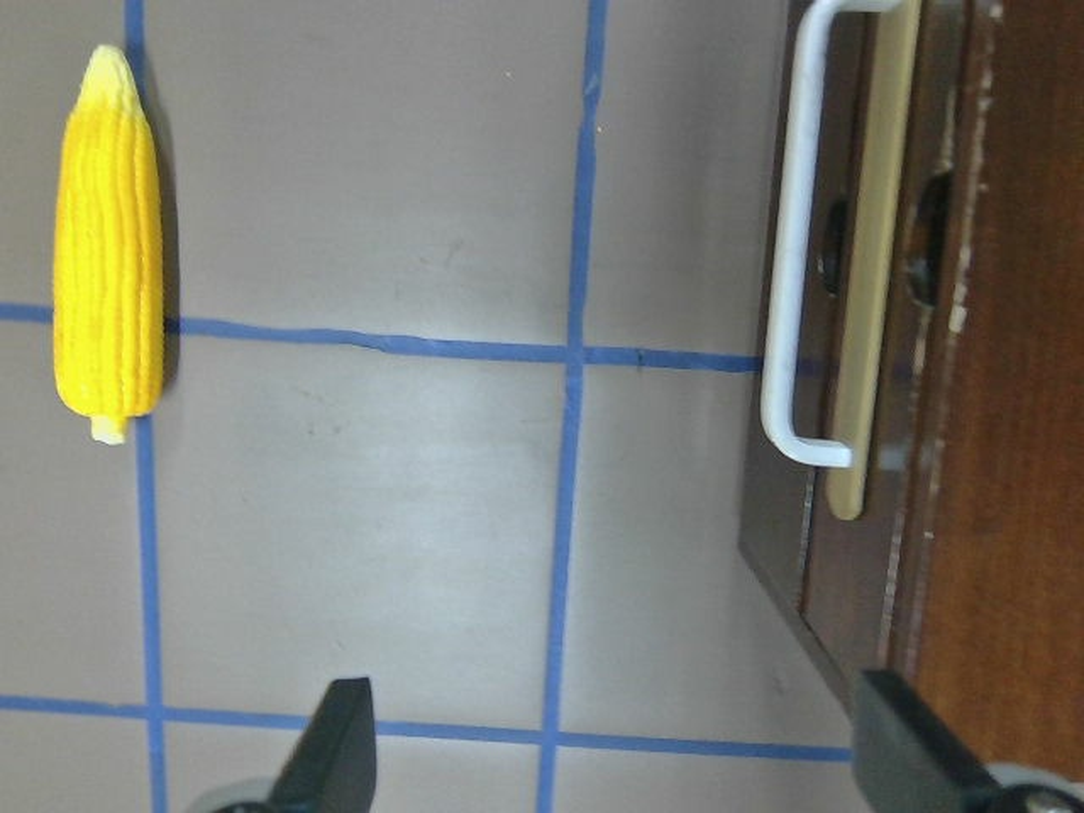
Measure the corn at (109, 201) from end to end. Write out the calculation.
Real span ≈ 20.3 cm
Edges: (109, 46), (109, 442)
Span in pixels = 442 − 46 = 396 px
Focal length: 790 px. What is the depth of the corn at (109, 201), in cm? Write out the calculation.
Distance = focal length × real span / span in pixels = 790 × 20.3 / 396 = 40.5 cm
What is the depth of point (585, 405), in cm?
45.1
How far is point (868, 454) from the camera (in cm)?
27.3
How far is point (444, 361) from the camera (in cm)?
44.6
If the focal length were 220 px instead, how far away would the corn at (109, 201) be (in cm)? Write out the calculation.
Distance = focal length × real span / span in pixels = 220 × 20.3 / 396 = 11.3 cm
